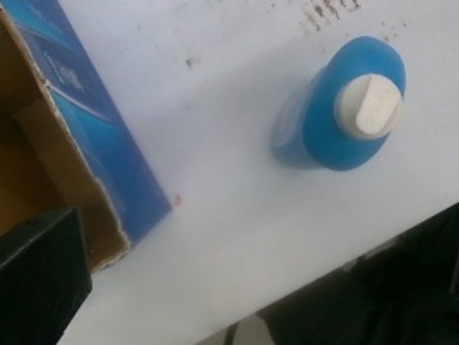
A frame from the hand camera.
Q1. How wide should I open the fingers to get around the white cap? Reply in plain English.
A1. The white cap: about 33mm.

